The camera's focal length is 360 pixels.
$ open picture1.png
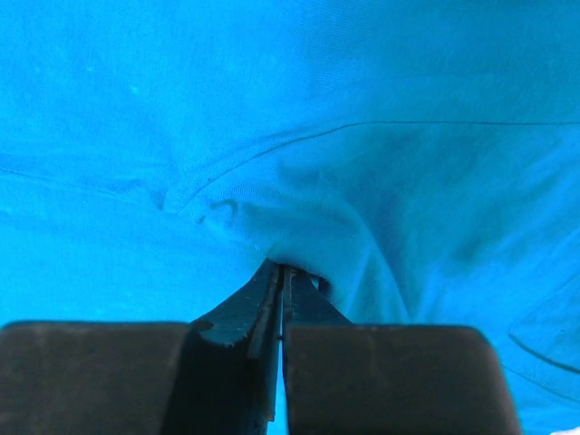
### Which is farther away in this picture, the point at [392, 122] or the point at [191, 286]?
the point at [191, 286]

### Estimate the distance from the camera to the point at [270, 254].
~14.4 cm

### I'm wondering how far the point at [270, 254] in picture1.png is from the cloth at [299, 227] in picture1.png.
~1.7 cm

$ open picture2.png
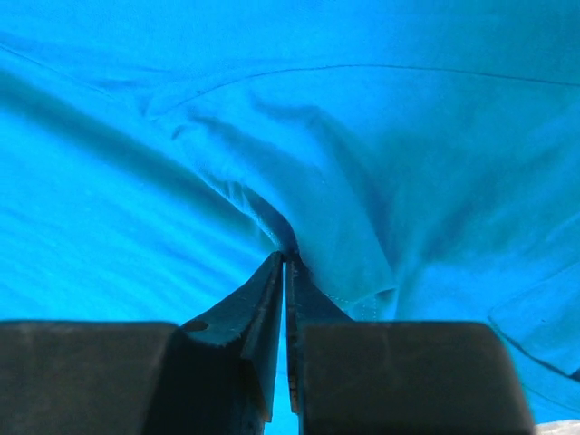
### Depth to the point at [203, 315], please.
~8.4 cm

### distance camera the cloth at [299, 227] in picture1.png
~13.8 cm

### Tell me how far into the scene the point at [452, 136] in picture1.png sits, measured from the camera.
~12.3 cm

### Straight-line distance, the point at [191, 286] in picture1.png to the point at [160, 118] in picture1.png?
~7.4 cm

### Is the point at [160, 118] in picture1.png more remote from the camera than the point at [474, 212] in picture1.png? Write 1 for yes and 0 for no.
0

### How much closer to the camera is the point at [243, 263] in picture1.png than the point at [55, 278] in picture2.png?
5.2 cm

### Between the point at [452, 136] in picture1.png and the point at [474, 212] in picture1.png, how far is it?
~3.4 cm

